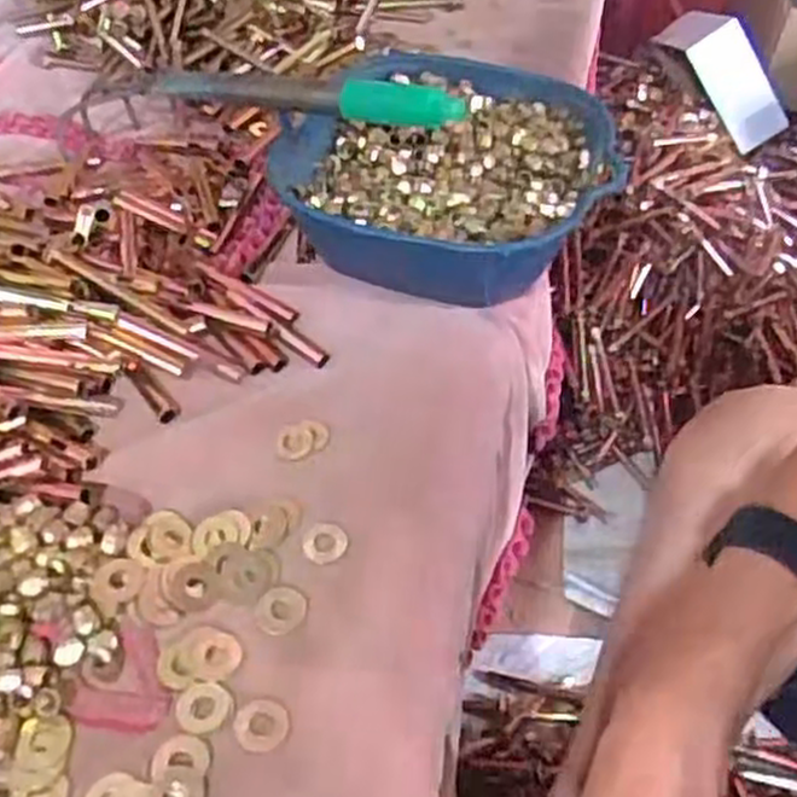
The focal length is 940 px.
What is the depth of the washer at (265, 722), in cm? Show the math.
Endpoints: (232, 725), (290, 725)
Actual span ≈ 2.7 cm
Span in pixels = 290 − 232 = 58 px
Depth = focal length × actual span / span in pixels = 940 × 2.7 / 58 = 43.8 cm
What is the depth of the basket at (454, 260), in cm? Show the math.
Endpoints: (266, 174), (629, 174)
Actual span ≈ 26.5 cm
Span in pixels = 629 − 266 = 363 px
Depth = focal length × actual span / span in pixels = 940 × 26.5 / 363 = 68.6 cm
